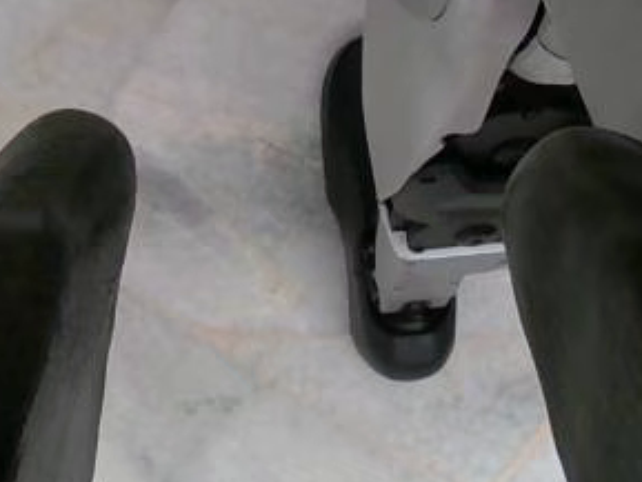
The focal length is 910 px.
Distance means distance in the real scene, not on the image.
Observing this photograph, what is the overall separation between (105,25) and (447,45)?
0.34 m

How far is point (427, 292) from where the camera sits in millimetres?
467

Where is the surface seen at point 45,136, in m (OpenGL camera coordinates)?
(-0.030, 0.011, -0.094)

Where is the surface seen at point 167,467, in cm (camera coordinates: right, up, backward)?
(-9.6, -13.9, -56.6)

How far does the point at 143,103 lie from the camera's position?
20.57 inches

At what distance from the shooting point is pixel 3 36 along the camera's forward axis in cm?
50.8

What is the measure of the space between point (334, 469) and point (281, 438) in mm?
38

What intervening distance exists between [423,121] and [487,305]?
12.74 inches

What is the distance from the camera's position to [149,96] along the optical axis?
1.711ft

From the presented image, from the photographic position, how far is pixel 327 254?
1.796 feet

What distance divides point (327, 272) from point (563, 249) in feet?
1.53

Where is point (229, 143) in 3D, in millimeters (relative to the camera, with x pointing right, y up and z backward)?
(-55, 58, -531)

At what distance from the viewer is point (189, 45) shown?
0.52m

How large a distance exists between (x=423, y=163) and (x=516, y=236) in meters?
0.17

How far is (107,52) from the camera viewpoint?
51.4 centimetres

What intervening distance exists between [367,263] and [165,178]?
0.435 ft

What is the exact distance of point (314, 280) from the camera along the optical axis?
550 mm

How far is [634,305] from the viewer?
7.3cm
